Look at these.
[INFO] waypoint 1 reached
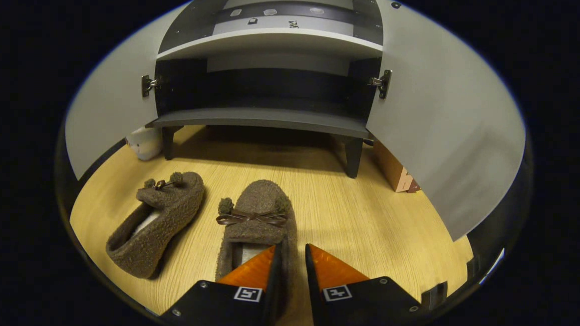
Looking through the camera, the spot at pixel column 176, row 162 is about 13.5 inches away.
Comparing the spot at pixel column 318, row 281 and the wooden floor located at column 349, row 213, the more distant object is the wooden floor located at column 349, row 213.
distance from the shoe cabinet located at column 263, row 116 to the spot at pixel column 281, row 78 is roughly 13.5 inches
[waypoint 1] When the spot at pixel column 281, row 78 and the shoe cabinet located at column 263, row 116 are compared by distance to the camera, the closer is the shoe cabinet located at column 263, row 116.
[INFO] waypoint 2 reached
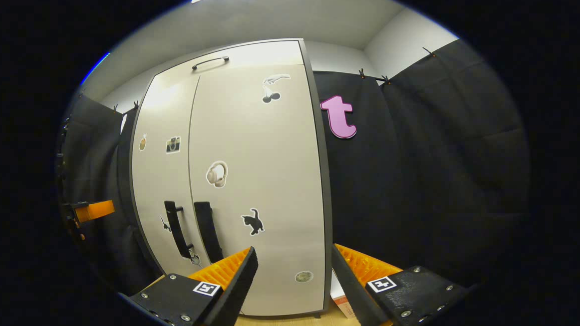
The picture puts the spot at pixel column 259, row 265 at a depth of 9.5 inches.
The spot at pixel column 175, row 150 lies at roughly 9.9 inches from the camera.
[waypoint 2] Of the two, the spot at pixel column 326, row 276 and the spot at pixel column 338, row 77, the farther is the spot at pixel column 338, row 77.
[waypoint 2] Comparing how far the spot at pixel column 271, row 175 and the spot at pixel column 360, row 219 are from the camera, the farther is the spot at pixel column 360, row 219.
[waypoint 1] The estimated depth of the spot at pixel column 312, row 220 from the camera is 10.0 inches.
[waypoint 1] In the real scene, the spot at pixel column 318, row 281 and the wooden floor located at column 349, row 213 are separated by 8.7 inches, point to point.
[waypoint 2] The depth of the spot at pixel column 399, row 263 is 24.1 inches.
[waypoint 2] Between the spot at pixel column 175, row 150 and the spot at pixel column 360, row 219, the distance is 32.1 inches.
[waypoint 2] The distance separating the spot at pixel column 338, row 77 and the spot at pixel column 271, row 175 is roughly 41.6 inches.
